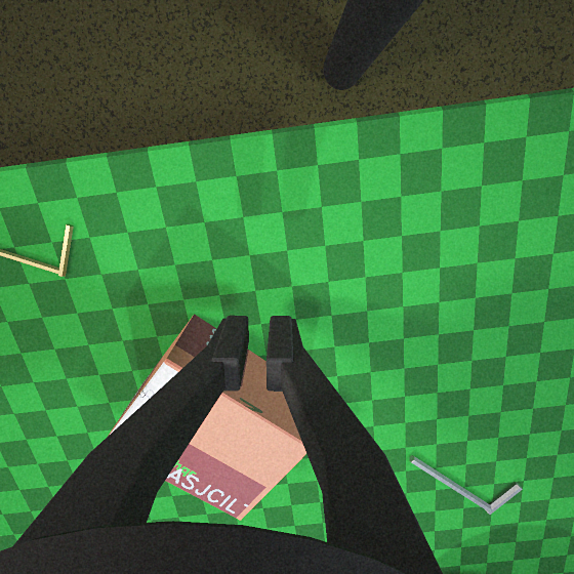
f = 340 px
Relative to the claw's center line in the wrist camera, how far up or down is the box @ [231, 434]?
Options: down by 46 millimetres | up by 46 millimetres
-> down by 46 millimetres
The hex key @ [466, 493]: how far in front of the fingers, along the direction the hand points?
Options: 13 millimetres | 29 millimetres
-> 29 millimetres
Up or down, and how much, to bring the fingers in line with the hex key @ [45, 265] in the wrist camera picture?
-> Up by 16 millimetres.
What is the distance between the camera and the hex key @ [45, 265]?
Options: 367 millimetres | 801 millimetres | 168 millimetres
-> 168 millimetres
